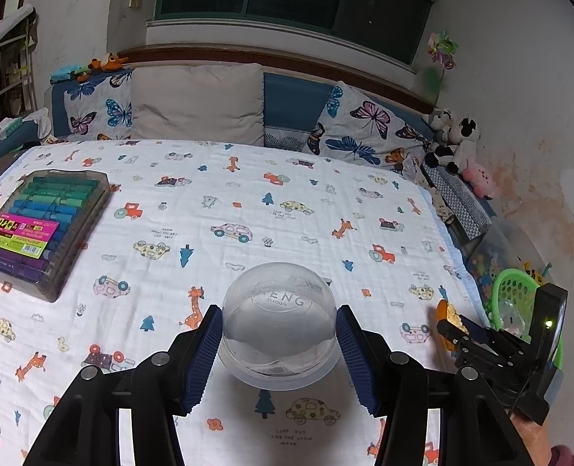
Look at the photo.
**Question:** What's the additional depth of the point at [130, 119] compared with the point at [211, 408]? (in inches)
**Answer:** 27.9 inches

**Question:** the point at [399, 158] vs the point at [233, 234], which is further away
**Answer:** the point at [399, 158]

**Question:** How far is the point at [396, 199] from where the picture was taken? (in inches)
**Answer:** 19.3 inches

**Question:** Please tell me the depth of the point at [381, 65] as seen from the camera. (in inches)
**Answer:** 60.7 inches

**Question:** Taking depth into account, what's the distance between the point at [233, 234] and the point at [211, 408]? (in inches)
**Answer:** 8.3 inches

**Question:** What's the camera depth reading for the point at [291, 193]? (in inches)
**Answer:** 16.3 inches

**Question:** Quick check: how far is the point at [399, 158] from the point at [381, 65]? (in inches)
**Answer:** 41.4 inches

